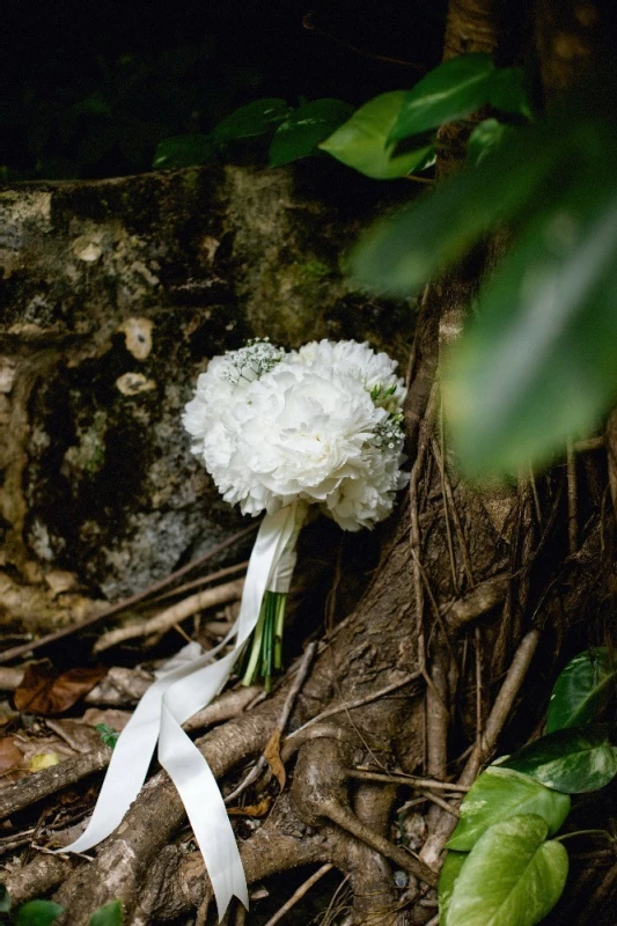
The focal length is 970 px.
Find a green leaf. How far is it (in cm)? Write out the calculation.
Pixel: (453, 215)
Edges: (360, 283), (550, 146)
Apparent size = √((550 - 360)² + (283 - 146)²) = 234 px
Physical size ≈ 13.4 cm
Distance = focal length · physical size / apparent size = 970 · 13.4 / 234 = 55.5 cm
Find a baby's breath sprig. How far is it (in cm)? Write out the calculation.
Pixel: (251, 360)
Edges: (221, 375), (278, 347)
Apparent size = √((278 - 221)² + (375 - 347)²) = 64 px
Physical size ≈ 5.9 cm
Distance = focal length · physical size / apparent size = 970 · 5.9 / 64 = 89.4 cm
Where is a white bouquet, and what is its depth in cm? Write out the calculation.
Pixel: (280, 475)
Edges: (86, 850), (336, 345)
Apparent size = √((336 - 86)² + (850 - 345)²) = 563 px
Physical size ≈ 50.6 cm
Distance = focal length · physical size / apparent size = 970 · 50.6 / 563 = 87.2 cm
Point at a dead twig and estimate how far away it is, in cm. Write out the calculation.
Pixel: (173, 615)
Edges: (94, 648), (243, 585)
Apparent size = √((243 - 94)² + (648 - 585)²) = 162 px
Physical size ≈ 18.0 cm
Distance = focal length · physical size / apparent size = 970 · 18.0 / 162 = 107.8 cm
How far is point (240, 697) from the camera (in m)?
0.964
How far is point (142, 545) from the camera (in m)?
1.058
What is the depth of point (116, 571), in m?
1.062
